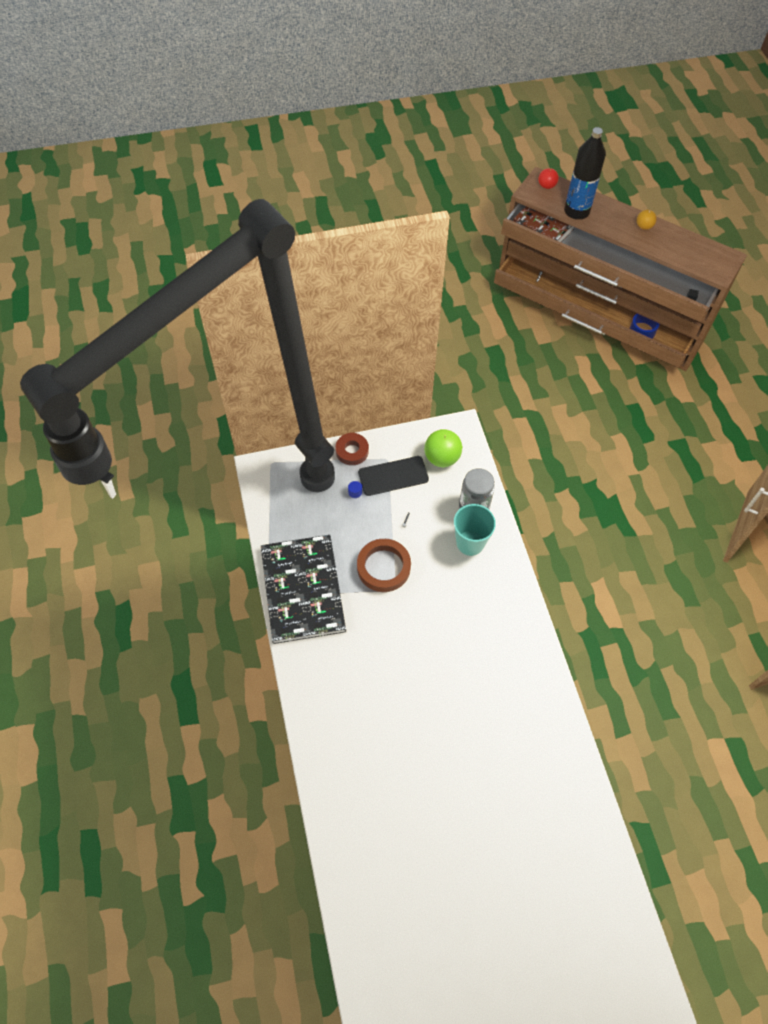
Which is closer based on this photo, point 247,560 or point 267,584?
point 267,584

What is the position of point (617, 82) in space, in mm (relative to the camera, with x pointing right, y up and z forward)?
(1061, 1951, 3952)

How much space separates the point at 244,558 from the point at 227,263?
5.472 feet

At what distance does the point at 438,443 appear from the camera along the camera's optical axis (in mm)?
1796

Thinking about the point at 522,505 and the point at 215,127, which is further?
the point at 215,127

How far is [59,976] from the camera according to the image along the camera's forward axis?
2192mm

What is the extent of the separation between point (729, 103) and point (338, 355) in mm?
2794

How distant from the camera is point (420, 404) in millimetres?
2422

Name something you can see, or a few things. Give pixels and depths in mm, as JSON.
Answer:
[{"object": "book", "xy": [302, 589], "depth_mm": 1695}, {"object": "phone", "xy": [393, 475], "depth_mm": 1832}]

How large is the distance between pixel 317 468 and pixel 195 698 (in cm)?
108.8

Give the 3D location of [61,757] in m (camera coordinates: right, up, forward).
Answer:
(-0.911, -0.693, 2.457)

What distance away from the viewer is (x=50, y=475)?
2.909m

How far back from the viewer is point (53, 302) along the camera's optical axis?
3.280 metres

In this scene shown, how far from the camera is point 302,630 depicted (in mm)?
1653

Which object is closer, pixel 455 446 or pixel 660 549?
pixel 455 446

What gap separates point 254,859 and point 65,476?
1427 millimetres

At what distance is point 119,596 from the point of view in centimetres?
269.8

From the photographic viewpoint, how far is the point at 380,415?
7.944ft
